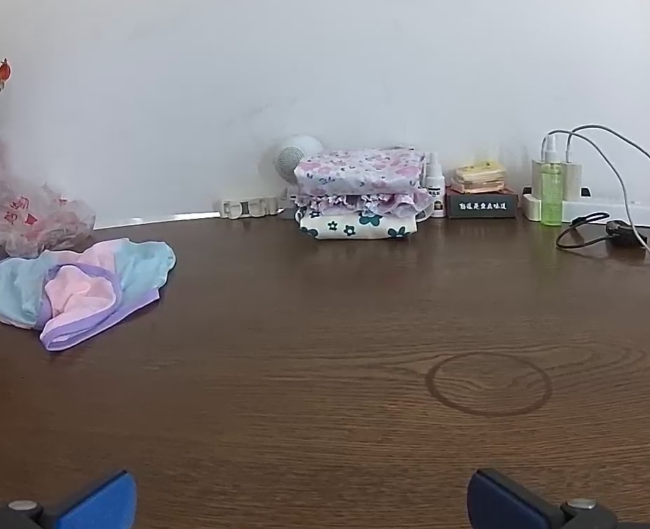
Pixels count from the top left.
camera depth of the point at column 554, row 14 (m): 0.738
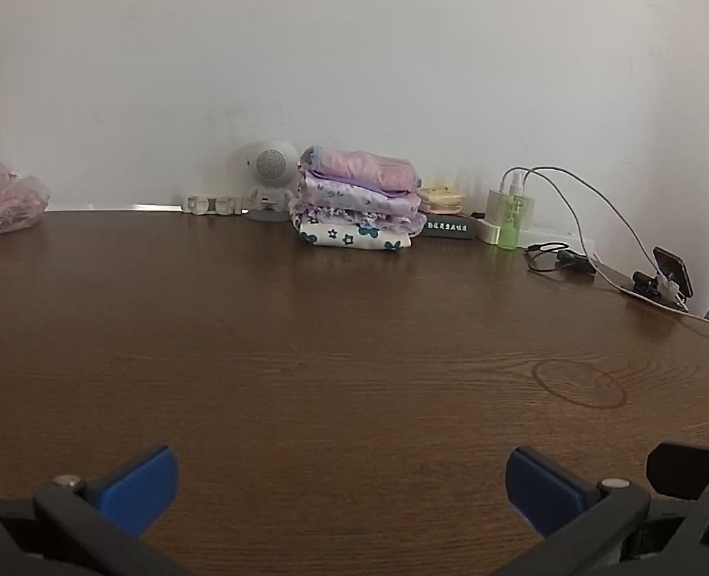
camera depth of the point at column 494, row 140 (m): 0.886
